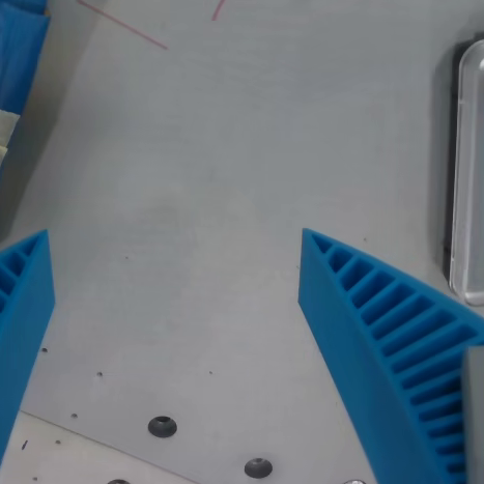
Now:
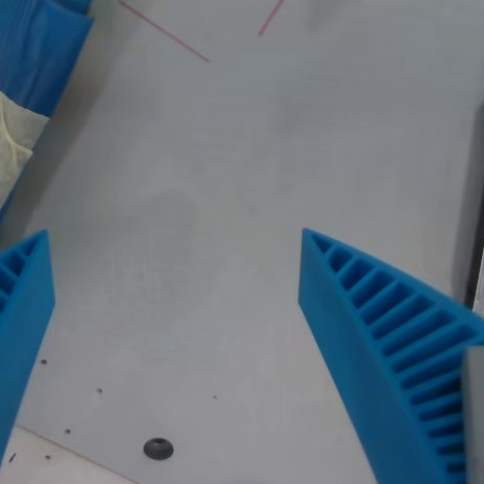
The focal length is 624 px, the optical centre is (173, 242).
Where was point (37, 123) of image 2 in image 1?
[8, 121]
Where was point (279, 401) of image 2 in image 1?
[273, 372]
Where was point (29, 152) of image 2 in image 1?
[4, 150]
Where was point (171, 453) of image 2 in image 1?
[175, 430]
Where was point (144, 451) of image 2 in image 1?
[149, 429]
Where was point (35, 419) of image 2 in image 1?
[42, 406]
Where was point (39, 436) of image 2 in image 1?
[48, 422]
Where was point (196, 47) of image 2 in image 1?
[154, 36]
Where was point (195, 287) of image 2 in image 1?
[179, 267]
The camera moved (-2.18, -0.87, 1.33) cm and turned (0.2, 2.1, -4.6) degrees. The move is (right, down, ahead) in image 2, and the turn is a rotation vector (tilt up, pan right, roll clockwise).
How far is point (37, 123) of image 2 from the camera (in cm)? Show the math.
In image 1: (8, 121)
Lens distortion: small
Corrected for the turn = (8, 121) rotated by (-0.2, -2.1, 4.6) degrees = (-6, 108)
Disparity in x = -6 - 37 = -43 px
Pixels from centre = -6 - 173 = -179 px
Depth = (focal length × move right - pixels from centre × move ahead) / disparity = (624 × (-2.18) - (-179) × 1.33) / (-43) = (-1360.32 - (-238.07)) / (-43) = -1122.25 / (-43) = 26.1 cm
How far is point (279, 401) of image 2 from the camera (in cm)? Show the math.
In image 1: (273, 372)
Lens distortion: small
Corrected for the turn = (273, 372) rotated by (-0.2, -2.1, 4.6) degrees = (239, 380)
Disparity in x = 239 - 279 = -40 px
Pixels from centre = 239 - 173 = 66 px
Depth = (focal length × move right - pixels from centre × move ahead) / disparity = (624 × (-2.18) - 66 × 1.33) / (-40) = (-1360.32 - 87.78) / (-40) = -1448.1 / (-40) = 36.2 cm
